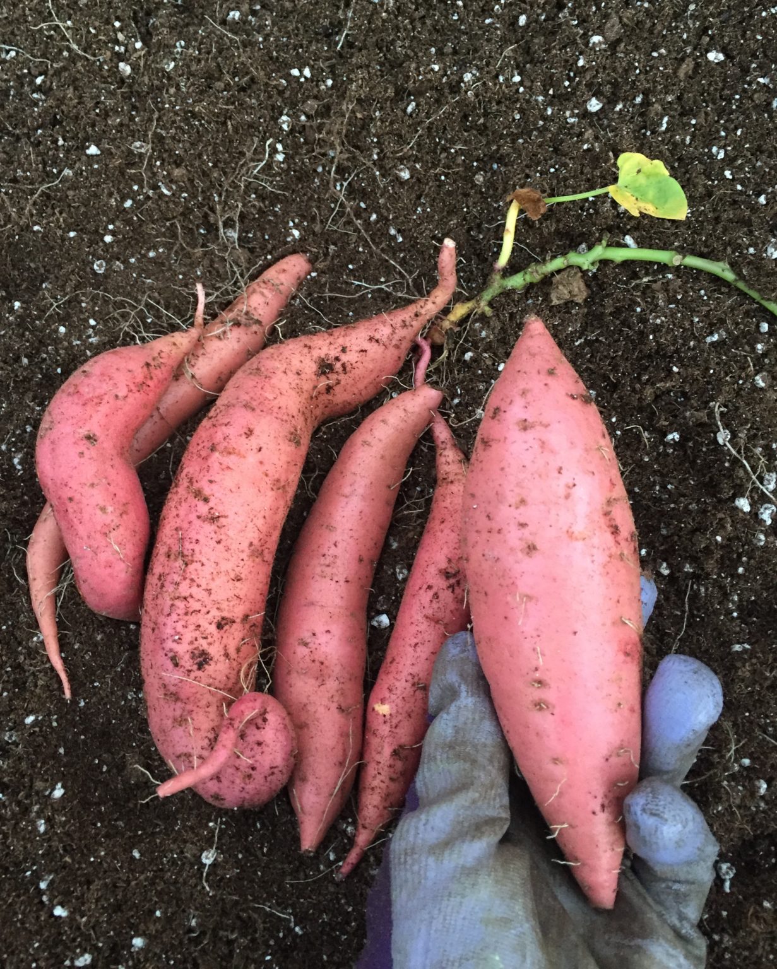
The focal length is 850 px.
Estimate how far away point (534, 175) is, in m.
0.335
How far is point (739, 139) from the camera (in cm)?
32.8
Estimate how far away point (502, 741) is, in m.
0.275
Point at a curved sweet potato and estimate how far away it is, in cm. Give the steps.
Pixel: (245, 520)
Opposite edges: (156, 744), (447, 240)
Size in pixels = sqrt((447 - 156)^2 + (744 - 240)^2) = 582 px
True size ≈ 19.5 cm
Distance = focal length * true size / size in pixels = 850 * 19.5 / 582 = 28.5 cm
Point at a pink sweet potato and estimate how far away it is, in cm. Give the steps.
Pixel: (556, 604)
Opposite edges: (527, 323), (594, 904)
Size in pixels = sqrt((594 - 527)^2 + (904 - 323)^2) = 585 px
True size ≈ 17.7 cm
Distance = focal length * true size / size in pixels = 850 * 17.7 / 585 = 25.7 cm
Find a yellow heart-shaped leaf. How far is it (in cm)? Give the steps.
Pixel: (648, 188)
Opposite edges: (618, 166), (685, 215)
Size in pixels = sqrt((685 - 618)^2 + (215 - 166)^2) = 83 px
True size ≈ 3.0 cm
Distance = focal length * true size / size in pixels = 850 * 3.0 / 83 = 30.7 cm
